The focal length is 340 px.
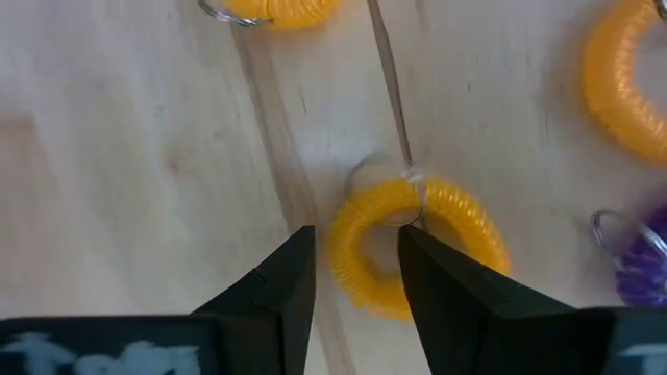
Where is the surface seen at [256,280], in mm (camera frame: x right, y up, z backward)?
(-15, -19, -69)

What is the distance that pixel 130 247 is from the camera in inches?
5.05

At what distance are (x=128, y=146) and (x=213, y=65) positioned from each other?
0.04 meters

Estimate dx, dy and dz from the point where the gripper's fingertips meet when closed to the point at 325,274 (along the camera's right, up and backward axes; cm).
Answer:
(-1.3, -1.2, -0.6)

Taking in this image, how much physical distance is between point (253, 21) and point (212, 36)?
16 mm

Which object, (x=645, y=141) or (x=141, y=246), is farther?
(x=141, y=246)

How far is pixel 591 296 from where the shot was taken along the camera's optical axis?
0.10 m

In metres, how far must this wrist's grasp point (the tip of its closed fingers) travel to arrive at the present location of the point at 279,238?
0.03

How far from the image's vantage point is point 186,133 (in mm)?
116

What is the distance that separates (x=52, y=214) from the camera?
0.435 feet

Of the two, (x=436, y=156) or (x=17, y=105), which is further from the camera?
(x=17, y=105)

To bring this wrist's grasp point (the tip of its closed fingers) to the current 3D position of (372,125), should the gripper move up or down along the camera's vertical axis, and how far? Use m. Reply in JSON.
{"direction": "up", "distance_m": 0.037}

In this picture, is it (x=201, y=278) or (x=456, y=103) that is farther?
(x=201, y=278)

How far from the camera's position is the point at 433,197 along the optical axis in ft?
0.33

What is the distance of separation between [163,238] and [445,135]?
0.10 meters

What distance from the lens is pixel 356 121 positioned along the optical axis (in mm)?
105

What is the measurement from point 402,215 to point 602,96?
0.06 m

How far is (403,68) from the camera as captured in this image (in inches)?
3.92

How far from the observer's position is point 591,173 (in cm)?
9.5

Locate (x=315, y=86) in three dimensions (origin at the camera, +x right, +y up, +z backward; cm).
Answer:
(-0.5, 3.1, -10.5)

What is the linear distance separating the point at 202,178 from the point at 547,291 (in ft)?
0.39

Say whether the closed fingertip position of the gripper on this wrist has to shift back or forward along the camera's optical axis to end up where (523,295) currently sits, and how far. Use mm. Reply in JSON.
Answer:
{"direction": "back", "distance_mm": 47}

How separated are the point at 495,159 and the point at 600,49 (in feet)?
0.12

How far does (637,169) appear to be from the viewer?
0.304 ft

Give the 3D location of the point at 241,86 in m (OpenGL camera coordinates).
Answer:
(-0.029, 0.032, -0.110)
